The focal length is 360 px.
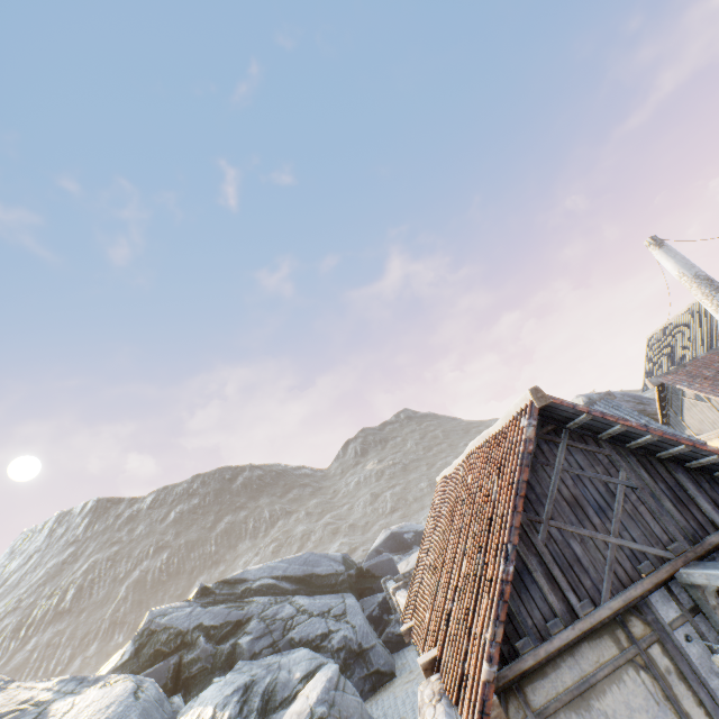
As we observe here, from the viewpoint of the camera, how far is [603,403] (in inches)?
544

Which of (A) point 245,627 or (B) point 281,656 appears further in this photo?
(A) point 245,627

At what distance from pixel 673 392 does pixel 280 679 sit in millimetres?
19228

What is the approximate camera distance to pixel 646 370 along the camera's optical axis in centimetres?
2377

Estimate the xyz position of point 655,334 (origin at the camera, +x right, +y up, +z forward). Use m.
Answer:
(20.12, 1.72, 24.44)

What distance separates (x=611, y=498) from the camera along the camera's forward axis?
564cm

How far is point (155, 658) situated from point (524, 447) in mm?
22001

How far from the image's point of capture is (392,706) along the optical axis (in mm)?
13336

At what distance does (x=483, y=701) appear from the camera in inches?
158

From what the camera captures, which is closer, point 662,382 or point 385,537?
point 662,382

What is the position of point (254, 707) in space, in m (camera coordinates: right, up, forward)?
(-3.39, -11.22, 11.60)

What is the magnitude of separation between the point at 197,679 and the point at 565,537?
64.3 ft

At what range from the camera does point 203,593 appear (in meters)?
20.9

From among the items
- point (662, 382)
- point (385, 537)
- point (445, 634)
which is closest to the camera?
point (445, 634)

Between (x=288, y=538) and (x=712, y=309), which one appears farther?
(x=288, y=538)

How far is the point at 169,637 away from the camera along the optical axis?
1788 cm

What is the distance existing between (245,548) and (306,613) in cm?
6908

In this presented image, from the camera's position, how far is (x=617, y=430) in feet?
18.5

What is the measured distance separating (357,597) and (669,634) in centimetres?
2026

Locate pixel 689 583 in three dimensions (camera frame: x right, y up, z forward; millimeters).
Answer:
(4650, -3161, 5070)

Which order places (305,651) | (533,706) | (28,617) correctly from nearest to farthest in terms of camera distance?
(533,706) → (305,651) → (28,617)

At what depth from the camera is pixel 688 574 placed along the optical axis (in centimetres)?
503

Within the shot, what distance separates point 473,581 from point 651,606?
97.2 inches
